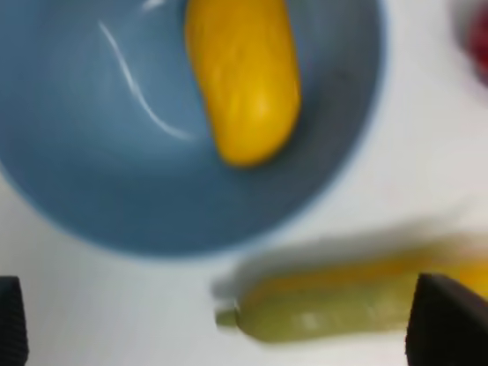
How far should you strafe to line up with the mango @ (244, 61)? 22 millimeters to the right
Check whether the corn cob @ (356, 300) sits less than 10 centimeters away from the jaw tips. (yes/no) no
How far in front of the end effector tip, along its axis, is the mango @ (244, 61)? about 177 millimeters
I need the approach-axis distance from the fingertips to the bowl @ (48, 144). about 192 millimeters
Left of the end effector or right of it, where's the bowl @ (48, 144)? left
